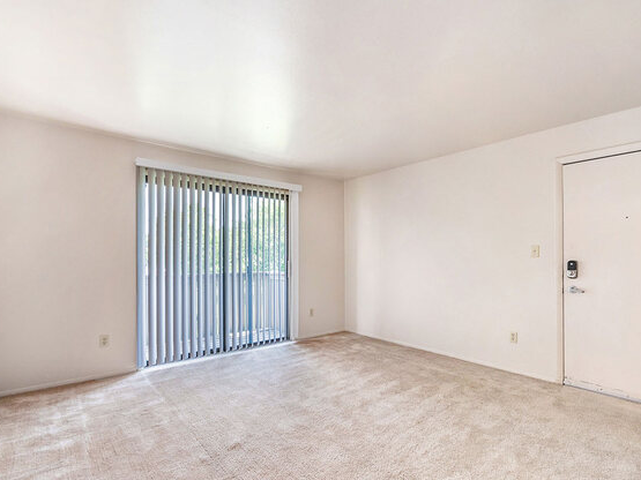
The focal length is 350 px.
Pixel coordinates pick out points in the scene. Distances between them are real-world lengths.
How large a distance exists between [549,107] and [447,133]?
0.93 m

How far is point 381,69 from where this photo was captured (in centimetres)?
235

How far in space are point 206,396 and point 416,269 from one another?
2954mm

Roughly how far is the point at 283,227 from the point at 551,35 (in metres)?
3.87

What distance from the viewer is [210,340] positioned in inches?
174

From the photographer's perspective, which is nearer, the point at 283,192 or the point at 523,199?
the point at 523,199

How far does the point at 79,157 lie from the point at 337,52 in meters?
2.92

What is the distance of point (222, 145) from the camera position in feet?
13.5

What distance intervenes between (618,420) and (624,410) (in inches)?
10.1

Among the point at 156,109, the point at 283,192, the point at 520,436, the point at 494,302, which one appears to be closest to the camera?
the point at 520,436

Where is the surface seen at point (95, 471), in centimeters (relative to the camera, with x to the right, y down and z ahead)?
(-130, 134, 213)

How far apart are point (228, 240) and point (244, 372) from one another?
1.62 meters

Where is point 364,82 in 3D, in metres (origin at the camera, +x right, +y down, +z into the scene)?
(0.32, -1.14, 2.54)

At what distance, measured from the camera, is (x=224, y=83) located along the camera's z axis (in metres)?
2.61

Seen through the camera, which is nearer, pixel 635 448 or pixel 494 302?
pixel 635 448

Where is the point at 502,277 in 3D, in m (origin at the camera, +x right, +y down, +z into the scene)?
(2.00, 0.41, 3.74)

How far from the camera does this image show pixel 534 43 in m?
2.00

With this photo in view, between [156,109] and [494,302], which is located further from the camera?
[494,302]

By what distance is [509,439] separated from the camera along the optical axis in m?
2.31

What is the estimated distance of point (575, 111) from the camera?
294 cm

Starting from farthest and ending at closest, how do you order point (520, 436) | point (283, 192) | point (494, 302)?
point (283, 192), point (494, 302), point (520, 436)

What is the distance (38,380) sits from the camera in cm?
343

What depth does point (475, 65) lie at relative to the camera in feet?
7.41
